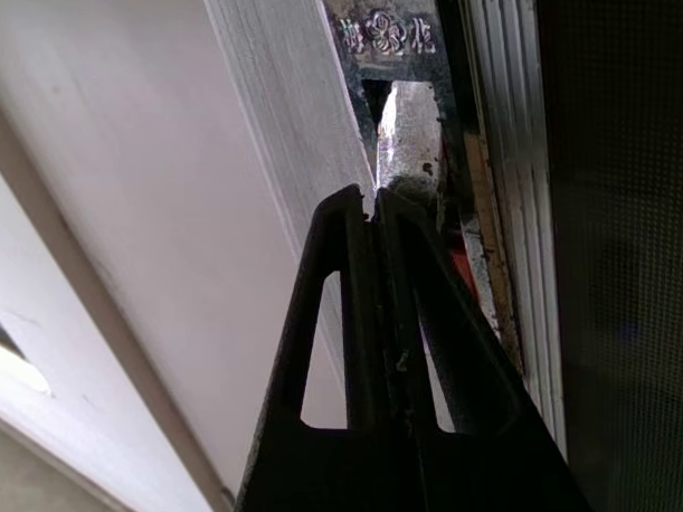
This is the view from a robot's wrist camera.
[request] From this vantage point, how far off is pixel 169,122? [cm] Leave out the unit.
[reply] 58.9
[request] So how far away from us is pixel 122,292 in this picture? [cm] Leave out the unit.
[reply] 92.4
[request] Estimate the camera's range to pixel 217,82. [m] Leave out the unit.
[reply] 0.513
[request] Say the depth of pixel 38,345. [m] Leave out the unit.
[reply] 1.225
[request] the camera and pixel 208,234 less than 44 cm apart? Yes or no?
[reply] no
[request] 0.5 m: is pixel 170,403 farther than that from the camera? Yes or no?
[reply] yes
